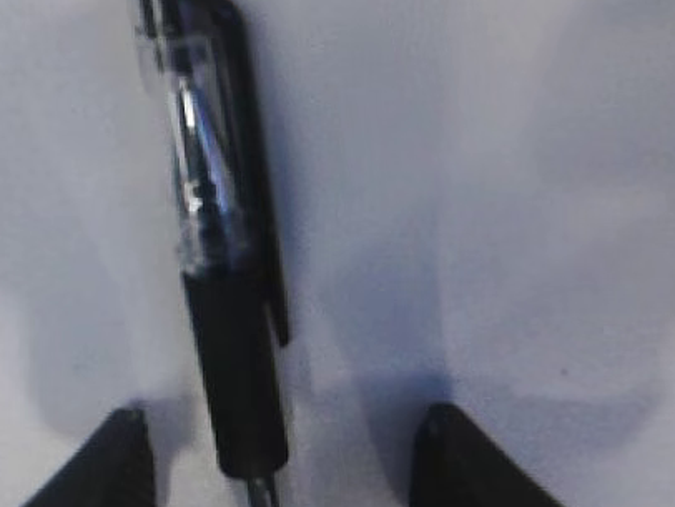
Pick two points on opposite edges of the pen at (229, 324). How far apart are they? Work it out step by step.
True span ≈ 1.3 cm
Endpoints: (193, 331), (287, 315)
Span in the image = √((287 − 193)² + (331 − 315)²) = 95 px
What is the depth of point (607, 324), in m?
0.115
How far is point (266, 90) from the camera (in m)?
0.108
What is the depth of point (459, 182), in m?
0.110
